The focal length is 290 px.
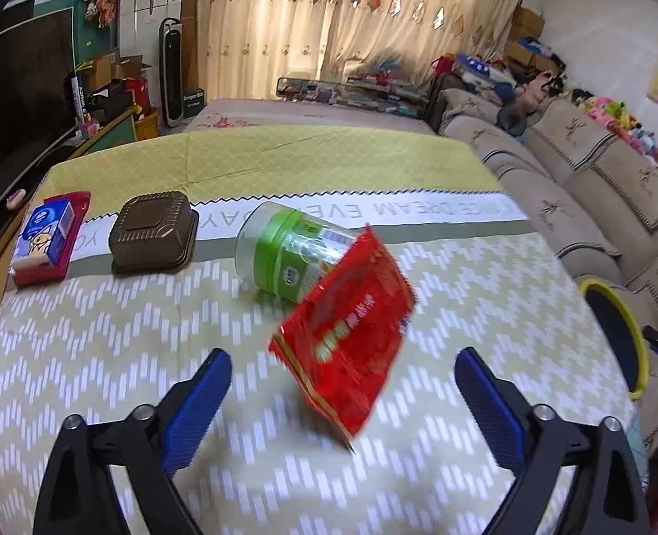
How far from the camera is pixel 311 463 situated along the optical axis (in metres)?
0.12

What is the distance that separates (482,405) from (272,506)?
0.11m

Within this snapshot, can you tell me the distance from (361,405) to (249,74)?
109.06 inches

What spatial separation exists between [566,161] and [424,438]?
78.32 inches

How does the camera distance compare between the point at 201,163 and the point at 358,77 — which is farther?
the point at 358,77

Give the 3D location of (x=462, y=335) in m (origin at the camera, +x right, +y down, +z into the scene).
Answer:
(0.095, 0.048, 0.186)

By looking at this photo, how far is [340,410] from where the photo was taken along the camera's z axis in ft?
0.41

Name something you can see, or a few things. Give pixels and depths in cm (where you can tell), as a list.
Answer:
- cloth-covered table [249, 481]: 10.9 cm
- green label [286, 253]: 15.5 cm
- red pack [72, 236]
- upturned brown plastic tray [156, 234]: 16.8 cm
- red snack packet [347, 341]: 13.9 cm
- bin [594, 285]

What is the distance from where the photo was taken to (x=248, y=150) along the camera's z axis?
10.99 inches

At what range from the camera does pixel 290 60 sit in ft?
6.91

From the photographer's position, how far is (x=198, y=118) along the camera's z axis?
1.67 metres

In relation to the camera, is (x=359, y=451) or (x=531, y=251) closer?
(x=359, y=451)

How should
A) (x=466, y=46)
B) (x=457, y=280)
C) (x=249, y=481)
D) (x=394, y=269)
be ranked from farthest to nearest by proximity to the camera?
(x=466, y=46) > (x=457, y=280) > (x=394, y=269) > (x=249, y=481)

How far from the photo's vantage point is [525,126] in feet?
5.18

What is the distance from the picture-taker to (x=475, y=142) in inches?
56.48

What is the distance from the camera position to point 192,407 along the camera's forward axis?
0.240ft

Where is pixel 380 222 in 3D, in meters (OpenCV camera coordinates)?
(0.046, -0.040, 0.250)

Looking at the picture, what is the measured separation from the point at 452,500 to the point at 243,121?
1999 mm
